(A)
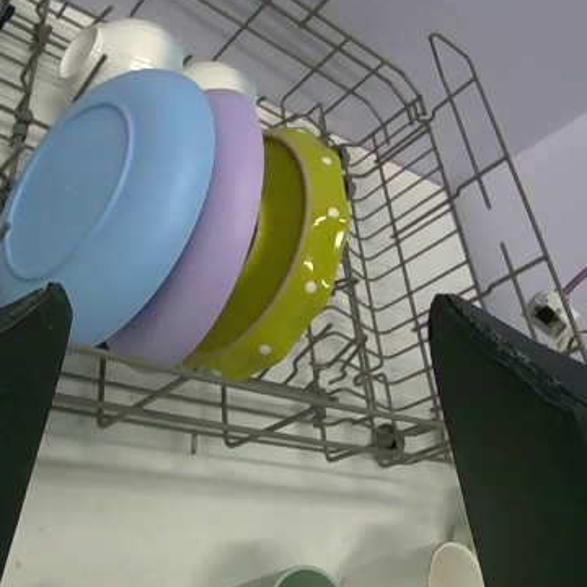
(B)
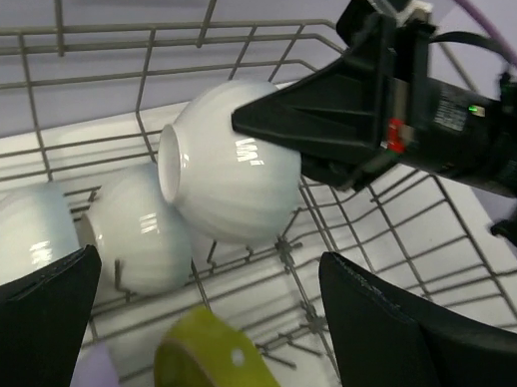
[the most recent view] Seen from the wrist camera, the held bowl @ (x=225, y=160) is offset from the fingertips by 0.6 cm right.
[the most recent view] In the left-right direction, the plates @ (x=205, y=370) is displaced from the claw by 0.3 cm left.
